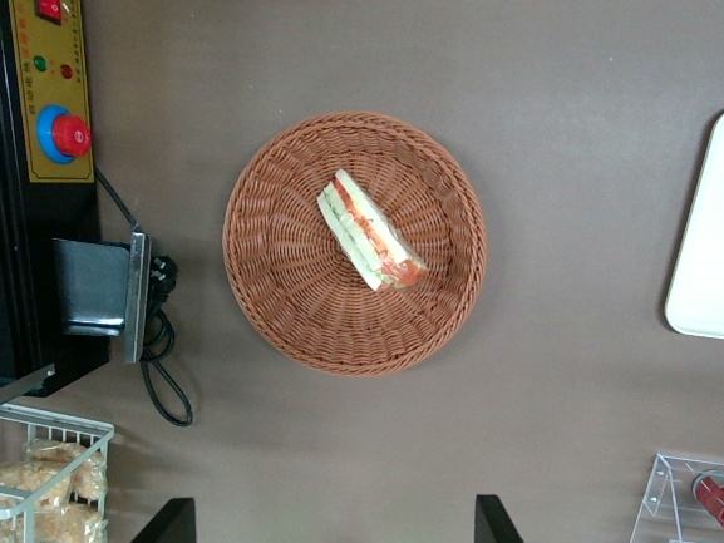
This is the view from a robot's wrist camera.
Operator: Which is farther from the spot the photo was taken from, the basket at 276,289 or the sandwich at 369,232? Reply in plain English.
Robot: When the basket at 276,289 and the sandwich at 369,232 are compared by camera distance, the farther is the basket.
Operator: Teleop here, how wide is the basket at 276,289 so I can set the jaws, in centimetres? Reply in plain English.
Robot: Edge to edge, the basket at 276,289 spans 29.1 centimetres.
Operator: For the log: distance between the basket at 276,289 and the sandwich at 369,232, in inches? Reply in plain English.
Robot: The segment joining the basket at 276,289 and the sandwich at 369,232 has a length of 6.7 inches.
